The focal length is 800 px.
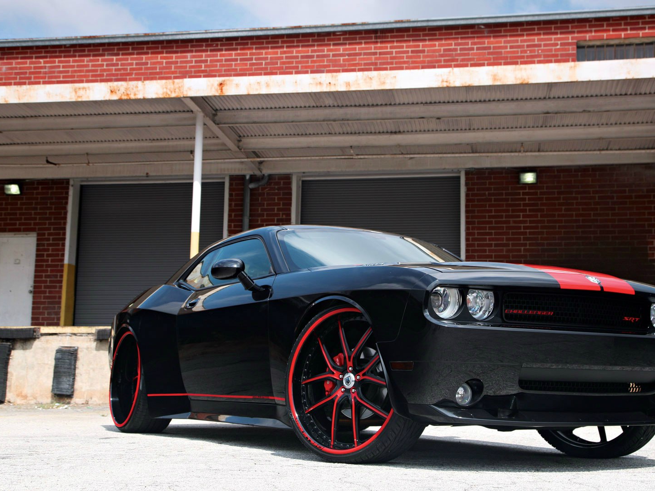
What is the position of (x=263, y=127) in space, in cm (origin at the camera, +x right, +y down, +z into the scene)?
(-101, -186, 1273)

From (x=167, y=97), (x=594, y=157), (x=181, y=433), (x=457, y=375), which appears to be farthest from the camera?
(x=594, y=157)

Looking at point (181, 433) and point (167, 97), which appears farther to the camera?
point (167, 97)

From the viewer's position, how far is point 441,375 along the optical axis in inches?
130

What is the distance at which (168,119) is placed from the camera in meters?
12.3

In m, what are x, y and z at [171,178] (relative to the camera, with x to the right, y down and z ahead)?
(-3.10, -1.32, 16.02)

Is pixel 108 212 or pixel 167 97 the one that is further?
pixel 108 212

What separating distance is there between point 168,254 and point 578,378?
516 inches

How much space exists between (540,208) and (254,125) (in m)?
5.49

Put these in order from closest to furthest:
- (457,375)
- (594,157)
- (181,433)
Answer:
1. (457,375)
2. (181,433)
3. (594,157)

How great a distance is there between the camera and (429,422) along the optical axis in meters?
3.31

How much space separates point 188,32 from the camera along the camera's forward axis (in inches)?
586

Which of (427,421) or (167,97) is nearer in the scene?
(427,421)

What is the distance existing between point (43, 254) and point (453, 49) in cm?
906

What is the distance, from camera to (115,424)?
582 cm

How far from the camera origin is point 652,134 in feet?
41.4

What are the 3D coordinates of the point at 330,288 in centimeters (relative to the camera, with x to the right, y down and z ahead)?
(1, 21, 384)

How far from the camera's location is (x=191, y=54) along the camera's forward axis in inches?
591

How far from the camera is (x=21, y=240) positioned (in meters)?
16.7

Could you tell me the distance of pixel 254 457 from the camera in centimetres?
399

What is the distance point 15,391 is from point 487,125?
303 inches

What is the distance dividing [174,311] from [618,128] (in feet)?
30.5

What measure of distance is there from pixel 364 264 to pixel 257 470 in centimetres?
116
